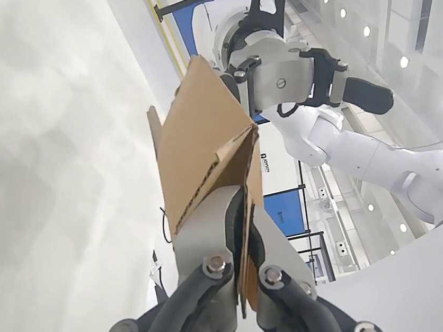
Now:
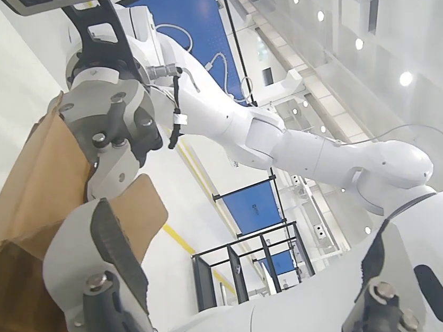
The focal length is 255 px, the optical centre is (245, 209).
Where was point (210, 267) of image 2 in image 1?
hidden
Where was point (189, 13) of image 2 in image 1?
hidden
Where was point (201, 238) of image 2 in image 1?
hidden
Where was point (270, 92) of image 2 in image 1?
hidden
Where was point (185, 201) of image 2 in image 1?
hidden
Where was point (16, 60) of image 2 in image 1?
[110, 39]
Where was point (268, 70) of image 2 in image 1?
hidden
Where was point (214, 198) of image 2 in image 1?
hidden
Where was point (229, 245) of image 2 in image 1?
hidden
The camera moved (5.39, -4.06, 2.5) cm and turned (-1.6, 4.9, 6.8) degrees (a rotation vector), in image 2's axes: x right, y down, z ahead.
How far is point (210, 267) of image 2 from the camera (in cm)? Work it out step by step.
Match in image 1: hidden, so can't triangulate
Estimated depth ≈ 280.0 cm
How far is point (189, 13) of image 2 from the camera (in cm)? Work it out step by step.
Match in image 1: hidden, so can't triangulate
Estimated depth ≈ 236.5 cm
